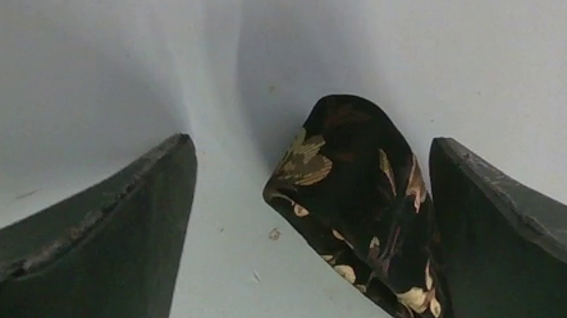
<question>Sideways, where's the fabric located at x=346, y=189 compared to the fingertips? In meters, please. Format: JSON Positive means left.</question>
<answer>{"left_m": -0.011}</answer>
